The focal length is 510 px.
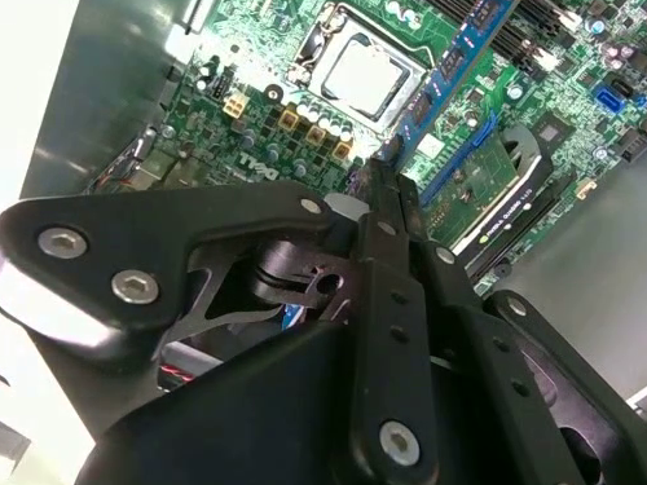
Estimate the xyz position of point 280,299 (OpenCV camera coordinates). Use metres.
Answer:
(-0.010, 0.013, 0.115)

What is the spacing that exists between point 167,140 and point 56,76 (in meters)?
0.17

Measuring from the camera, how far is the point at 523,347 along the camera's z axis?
11.3 centimetres

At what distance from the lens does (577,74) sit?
27.0 centimetres

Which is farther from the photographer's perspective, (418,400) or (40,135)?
(40,135)

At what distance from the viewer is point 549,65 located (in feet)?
0.82

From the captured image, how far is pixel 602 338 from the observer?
9.98 inches

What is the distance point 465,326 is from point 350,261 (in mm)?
30

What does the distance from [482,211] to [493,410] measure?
0.18 meters

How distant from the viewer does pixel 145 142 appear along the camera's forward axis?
323mm

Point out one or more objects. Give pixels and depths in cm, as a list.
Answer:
- ram [465, 51]: 17.3 cm

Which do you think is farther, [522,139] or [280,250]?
[522,139]

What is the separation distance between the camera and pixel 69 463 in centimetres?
7.4

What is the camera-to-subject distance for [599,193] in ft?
0.99

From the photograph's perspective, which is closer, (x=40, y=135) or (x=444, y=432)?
(x=444, y=432)

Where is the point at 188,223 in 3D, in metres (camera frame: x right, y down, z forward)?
(-0.024, -0.004, 0.093)

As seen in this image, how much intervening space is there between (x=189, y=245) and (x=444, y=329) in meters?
0.05

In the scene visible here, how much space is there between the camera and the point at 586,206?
1.015 feet
